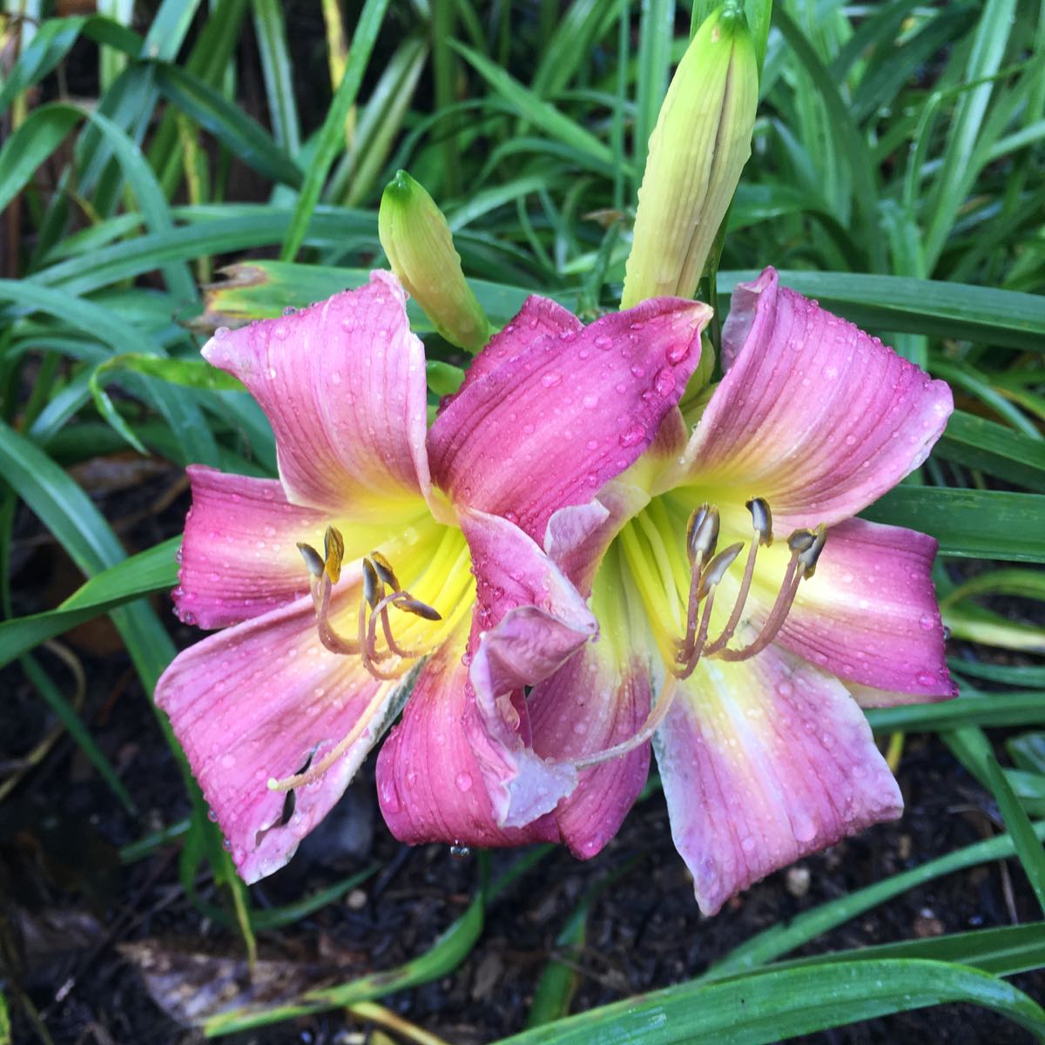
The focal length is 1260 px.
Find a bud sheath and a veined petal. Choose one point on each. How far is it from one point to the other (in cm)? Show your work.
Bud sheath: at (694, 158), depth ≈ 24.4 cm
Veined petal: at (517, 662), depth ≈ 22.4 cm
Offset across the image ≈ 10.1 cm
Depth offset = 24.4 - 22.4 = 2.0 cm
Distance = sqrt(offset across the image^2 + depth offset^2) = sqrt(10.1^2 + 2.0^2) = 10.3 cm
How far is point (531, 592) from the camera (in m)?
0.231
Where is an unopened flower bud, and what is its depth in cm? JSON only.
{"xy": [429, 262], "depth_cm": 27.1}
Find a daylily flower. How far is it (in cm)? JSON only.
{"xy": [752, 608], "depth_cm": 28.8}
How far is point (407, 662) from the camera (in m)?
0.273
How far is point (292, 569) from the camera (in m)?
0.294
